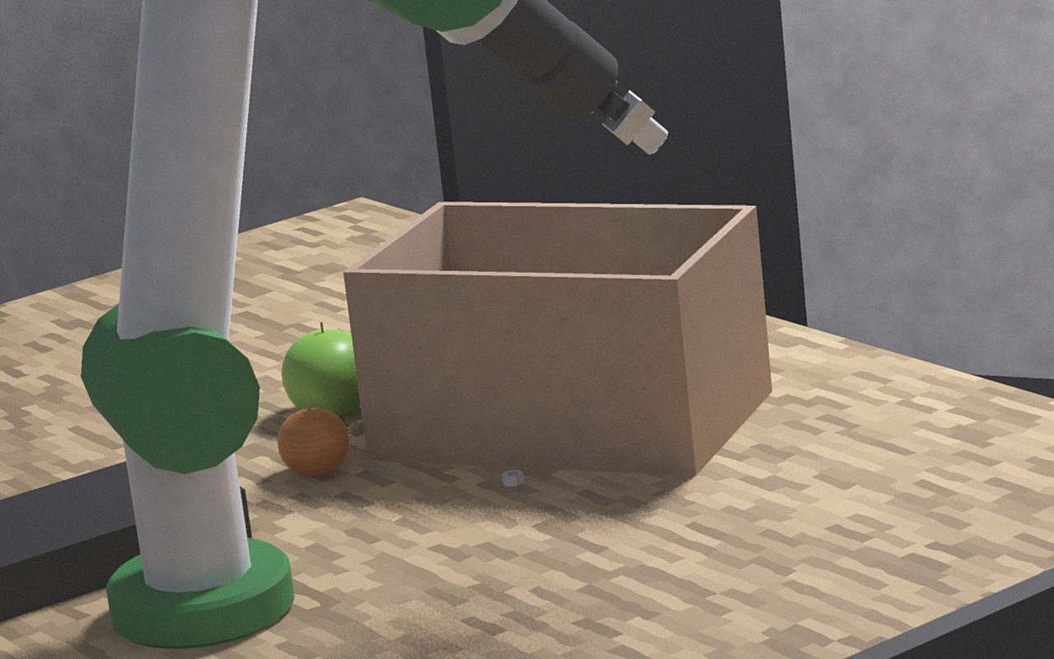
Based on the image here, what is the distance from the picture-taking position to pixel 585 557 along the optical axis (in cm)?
246.2

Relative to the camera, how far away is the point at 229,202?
7.635 feet

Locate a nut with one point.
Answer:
(513, 478)

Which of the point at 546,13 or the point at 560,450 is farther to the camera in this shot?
the point at 560,450

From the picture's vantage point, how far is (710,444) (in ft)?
8.631

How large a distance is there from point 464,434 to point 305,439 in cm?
13.3

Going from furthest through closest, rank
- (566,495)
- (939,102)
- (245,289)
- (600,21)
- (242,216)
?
1. (242,216)
2. (939,102)
3. (600,21)
4. (245,289)
5. (566,495)

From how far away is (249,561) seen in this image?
2.423 m

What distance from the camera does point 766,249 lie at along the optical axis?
413.2 cm

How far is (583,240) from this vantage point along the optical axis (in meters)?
2.786

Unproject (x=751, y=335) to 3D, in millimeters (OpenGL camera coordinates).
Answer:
(193, -5, -2719)

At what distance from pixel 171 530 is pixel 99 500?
21.0 cm

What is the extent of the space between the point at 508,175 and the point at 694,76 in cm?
30.5

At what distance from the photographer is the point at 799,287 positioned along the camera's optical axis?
4180 mm

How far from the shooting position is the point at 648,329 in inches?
101.31

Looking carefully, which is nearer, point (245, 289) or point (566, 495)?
point (566, 495)

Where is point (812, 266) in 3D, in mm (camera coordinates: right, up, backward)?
(463, 102, -5143)

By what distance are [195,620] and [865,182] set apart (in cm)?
283.6
